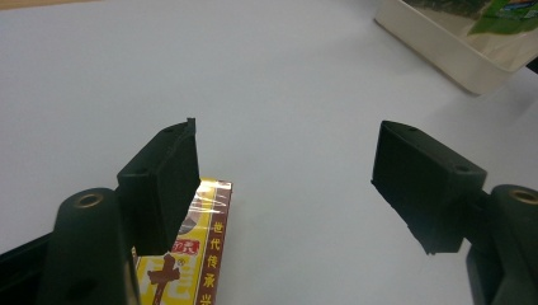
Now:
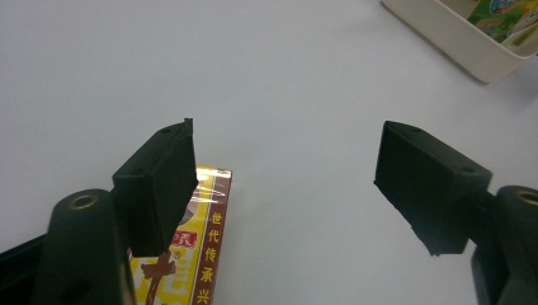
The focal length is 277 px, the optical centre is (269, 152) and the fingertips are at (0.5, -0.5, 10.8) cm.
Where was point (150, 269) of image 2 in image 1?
[156, 276]
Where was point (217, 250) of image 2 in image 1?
[219, 258]
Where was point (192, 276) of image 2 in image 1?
[195, 282]
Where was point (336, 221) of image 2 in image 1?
[335, 227]
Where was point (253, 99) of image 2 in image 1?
[252, 112]
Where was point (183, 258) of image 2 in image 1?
[186, 265]
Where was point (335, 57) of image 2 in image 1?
[330, 71]
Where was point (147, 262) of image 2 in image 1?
[153, 269]
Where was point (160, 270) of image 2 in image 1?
[165, 276]
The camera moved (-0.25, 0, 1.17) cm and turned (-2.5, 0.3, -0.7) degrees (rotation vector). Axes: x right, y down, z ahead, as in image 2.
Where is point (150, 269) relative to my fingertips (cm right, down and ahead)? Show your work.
In image 1: (156, 276)
Lens distortion: small
Without the rotation = (156, 276) rotated by (2.5, -0.3, 0.7) degrees = (155, 261)
Disparity in y = 261 - 269 = -8 px, too small to triangulate
Estimated depth ≈ 14.3 cm
Right of the camera = (x - centre x) × depth / focal length = (150 - 269) × 14.3 / 277 = -6.1 cm
Down from the camera = (y - centre y) × depth / focal length = (269 - 152) × 14.3 / 277 = 6.0 cm
From the fingertips = (right, down, depth) - fingertips = (-6.1, 6.0, 14.3) - (0.5, -0.5, 10.8) = (-6.6, 6.5, 3.5) cm
Would the fingertips close on that exact spot? no
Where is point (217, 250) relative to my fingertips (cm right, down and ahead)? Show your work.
In image 1: (219, 258)
Lens distortion: small
Without the rotation = (219, 258) rotated by (2.5, -0.3, 0.7) degrees = (217, 244)
Disparity in y = 244 - 250 = -6 px, too small to triangulate
Estimated depth ≈ 15.8 cm
Right of the camera = (x - centre x) × depth / focal length = (217 - 269) × 15.8 / 277 = -3.0 cm
Down from the camera = (y - centre y) × depth / focal length = (250 - 152) × 15.8 / 277 = 5.6 cm
From the fingertips = (right, down, depth) - fingertips = (-3.0, 5.6, 15.8) - (0.5, -0.5, 10.8) = (-3.5, 6.1, 5.0) cm
Would the fingertips close on that exact spot? no
